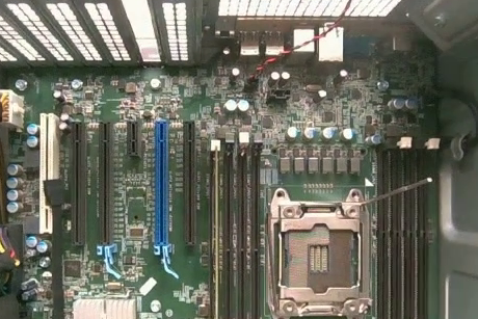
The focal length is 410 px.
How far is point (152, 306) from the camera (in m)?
0.302
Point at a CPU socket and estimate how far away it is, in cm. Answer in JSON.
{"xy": [318, 245], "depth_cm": 30.3}
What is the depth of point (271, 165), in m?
0.305
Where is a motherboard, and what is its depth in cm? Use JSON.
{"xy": [220, 183], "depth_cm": 30.3}
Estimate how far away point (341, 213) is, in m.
0.303
